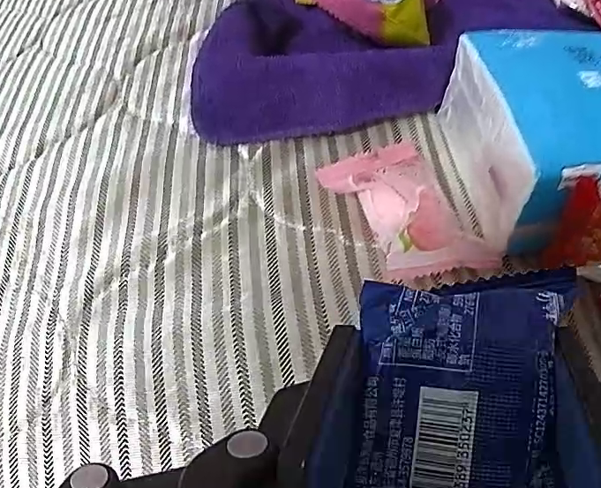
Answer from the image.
The purple towel at (321, 81) has a depth from the camera of 23.5 cm.
Looking at the pink packet at (414, 209) and the point at (153, 31), the camera sits closer to the pink packet at (414, 209).
Along the camera's viewing axis, the point at (569, 212) is 17.8 cm out.
